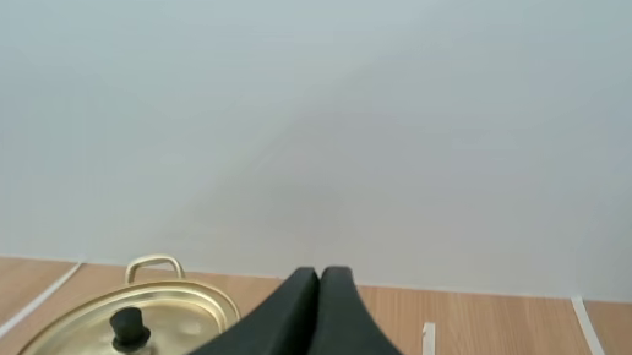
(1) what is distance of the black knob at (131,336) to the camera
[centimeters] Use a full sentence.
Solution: The estimated depth of the black knob at (131,336) from the camera is 36.5 centimeters.
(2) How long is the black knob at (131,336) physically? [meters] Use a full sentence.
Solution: The true length of the black knob at (131,336), not its pixel size, is 0.033 meters.
